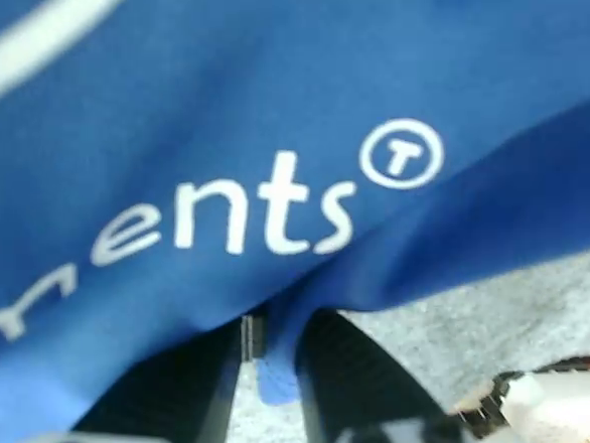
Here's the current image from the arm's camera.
the surface at (404, 380)/the surface at (248, 404) closer to camera:
The surface at (404, 380)
deeper object, the surface at (121, 433) vs the surface at (517, 301):
The surface at (517, 301)
nearer the camera, the surface at (468, 373) or the surface at (507, 286):
The surface at (507, 286)
the surface at (287, 425) camera range:
0.159 m
point-to-point distance the surface at (287, 425)–the surface at (248, 404):
0.026 m
